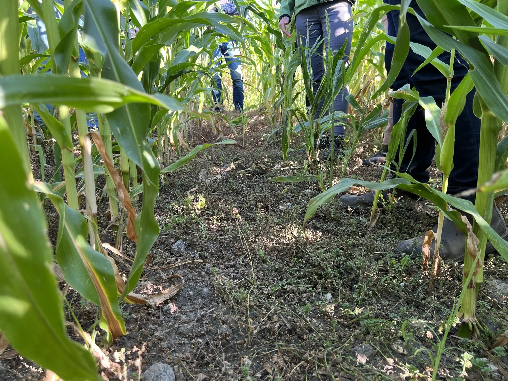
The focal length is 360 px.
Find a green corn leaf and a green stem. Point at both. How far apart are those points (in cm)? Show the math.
Green corn leaf: pixel (387, 184), depth ≈ 93.1 cm
Green stem: pixel (108, 178), depth ≈ 113.7 cm
Difference across the image ≈ 80.4 cm
Depth difference = 113.7 − 93.1 = 20.6 cm
Straight-line distance = √(difference across the image² + depth difference²) = √(80.4² + 20.6²) = 83.0 cm
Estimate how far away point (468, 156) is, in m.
1.205
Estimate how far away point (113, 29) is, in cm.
76.2
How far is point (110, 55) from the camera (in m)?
0.729
